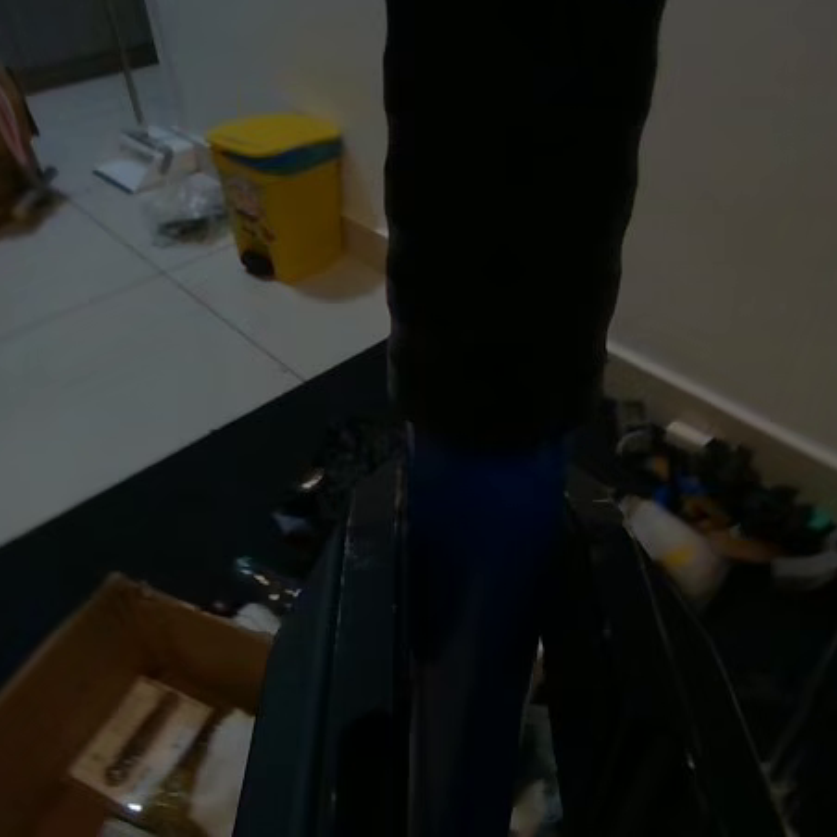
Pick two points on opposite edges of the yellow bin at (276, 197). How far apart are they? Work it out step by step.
True size ~ 20.0 cm
Endpoints: (229, 211), (340, 180)
Size in the image = sqrt((340 - 229)**2 + (211 - 180)**2) = 115 px
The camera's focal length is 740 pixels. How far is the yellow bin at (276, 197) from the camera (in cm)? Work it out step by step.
Distance = focal length * true size / size in the image = 740 * 20.0 / 115 = 128.7 cm
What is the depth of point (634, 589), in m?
0.076
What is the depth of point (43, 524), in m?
0.890
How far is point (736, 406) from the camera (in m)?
0.943
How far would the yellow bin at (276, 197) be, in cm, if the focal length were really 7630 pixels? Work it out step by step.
Distance = focal length * true size / size in the image = 7630 * 20.0 / 115 = 1327.0 cm
